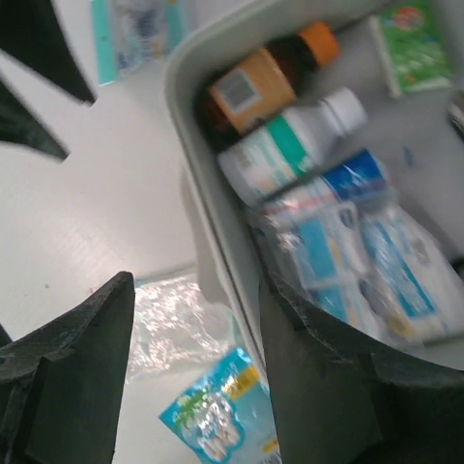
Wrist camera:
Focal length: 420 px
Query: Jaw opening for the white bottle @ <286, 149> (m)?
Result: ~0.044 m.
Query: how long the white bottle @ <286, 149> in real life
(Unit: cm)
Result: ~9.9 cm.
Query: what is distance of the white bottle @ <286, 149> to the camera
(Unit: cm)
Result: ~27.8 cm.
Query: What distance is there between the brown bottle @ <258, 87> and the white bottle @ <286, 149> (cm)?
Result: ~4.8 cm.
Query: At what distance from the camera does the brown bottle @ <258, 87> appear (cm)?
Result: ~28.5 cm.
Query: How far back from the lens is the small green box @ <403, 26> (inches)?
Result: ~10.8 in.
